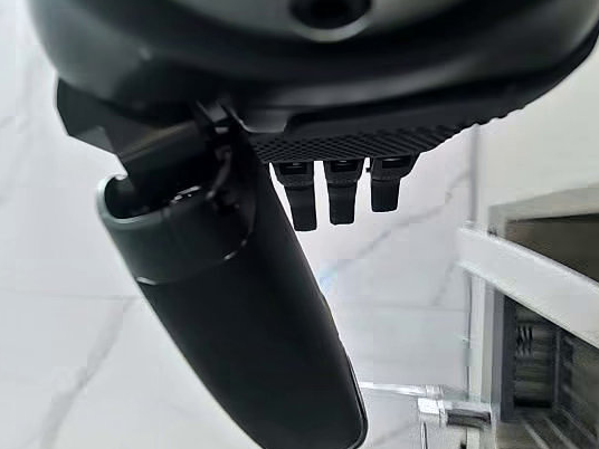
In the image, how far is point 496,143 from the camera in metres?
0.502

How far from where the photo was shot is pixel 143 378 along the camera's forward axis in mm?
612

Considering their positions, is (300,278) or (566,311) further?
(566,311)

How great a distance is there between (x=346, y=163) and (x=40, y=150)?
30.28 inches

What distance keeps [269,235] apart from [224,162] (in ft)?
0.055

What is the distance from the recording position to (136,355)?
0.616 m

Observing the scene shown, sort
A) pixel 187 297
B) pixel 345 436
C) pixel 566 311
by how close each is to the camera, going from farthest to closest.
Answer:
1. pixel 566 311
2. pixel 345 436
3. pixel 187 297

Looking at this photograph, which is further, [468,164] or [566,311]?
[468,164]

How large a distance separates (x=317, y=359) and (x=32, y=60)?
2.931 ft

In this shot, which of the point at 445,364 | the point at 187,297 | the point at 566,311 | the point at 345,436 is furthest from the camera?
the point at 445,364

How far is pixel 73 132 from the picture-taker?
5.7 centimetres

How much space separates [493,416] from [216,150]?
54.1 centimetres

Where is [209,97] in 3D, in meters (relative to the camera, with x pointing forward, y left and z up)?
(0.054, 0.014, 0.019)

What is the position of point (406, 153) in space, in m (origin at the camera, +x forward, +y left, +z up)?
(0.086, -0.026, 0.017)

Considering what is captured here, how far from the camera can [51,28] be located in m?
0.047

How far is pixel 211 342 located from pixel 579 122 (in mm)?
361

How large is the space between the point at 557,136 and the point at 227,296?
1.269 ft

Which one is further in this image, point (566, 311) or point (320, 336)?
point (566, 311)

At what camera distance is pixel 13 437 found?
0.647 m

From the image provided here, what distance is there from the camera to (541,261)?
0.235 m

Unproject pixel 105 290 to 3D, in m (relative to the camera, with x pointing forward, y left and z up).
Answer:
(0.631, 0.368, -0.127)

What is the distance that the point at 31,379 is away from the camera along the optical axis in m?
0.645

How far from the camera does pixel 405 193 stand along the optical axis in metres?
0.592
